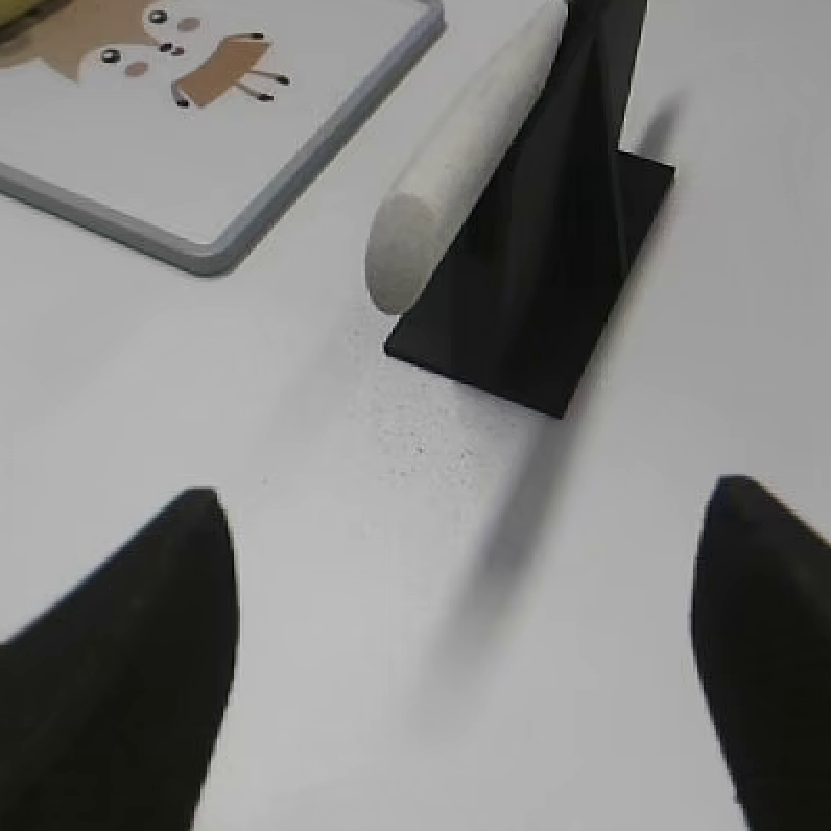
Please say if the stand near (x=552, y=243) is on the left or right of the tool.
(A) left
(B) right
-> (B)
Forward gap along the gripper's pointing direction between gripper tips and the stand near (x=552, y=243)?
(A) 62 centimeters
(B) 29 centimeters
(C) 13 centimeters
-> (B)
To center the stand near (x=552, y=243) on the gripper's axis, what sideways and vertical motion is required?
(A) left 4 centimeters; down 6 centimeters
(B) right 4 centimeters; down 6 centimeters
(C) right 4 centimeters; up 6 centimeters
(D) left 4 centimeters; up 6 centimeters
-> (B)
